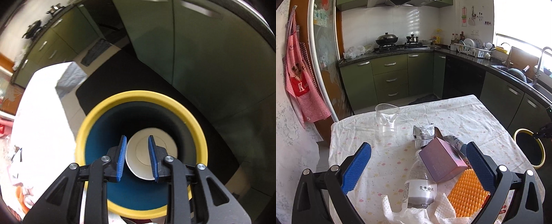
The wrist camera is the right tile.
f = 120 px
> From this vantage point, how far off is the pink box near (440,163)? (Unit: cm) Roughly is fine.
It's 20 cm away.
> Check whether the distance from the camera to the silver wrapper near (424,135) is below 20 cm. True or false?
False.
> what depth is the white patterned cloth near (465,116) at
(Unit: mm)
I'd say 412 mm.
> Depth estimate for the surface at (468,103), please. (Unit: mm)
Somewhere near 452 mm.
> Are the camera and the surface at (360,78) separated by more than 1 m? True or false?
True.
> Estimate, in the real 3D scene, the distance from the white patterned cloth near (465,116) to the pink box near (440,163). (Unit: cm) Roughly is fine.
About 27 cm apart.
